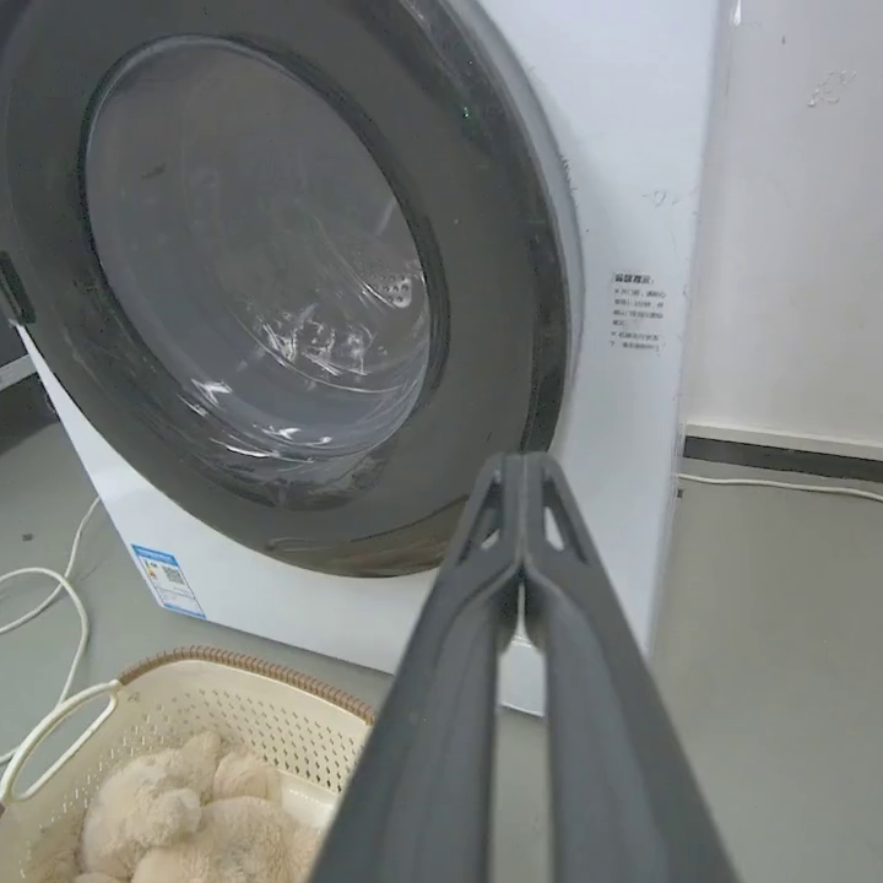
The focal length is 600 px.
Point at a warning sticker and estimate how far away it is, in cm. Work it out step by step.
Pixel: (634, 292)
Opposite edges: (637, 349), (638, 273)
Apparent size = √((638 − 637)² + (349 − 273)²) = 76 px
Real size ≈ 4.4 cm
Depth = focal length × real size / apparent size = 600 × 4.4 / 76 = 34.7 cm
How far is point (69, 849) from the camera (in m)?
0.467
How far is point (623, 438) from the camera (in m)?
0.397
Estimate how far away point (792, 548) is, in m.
0.839
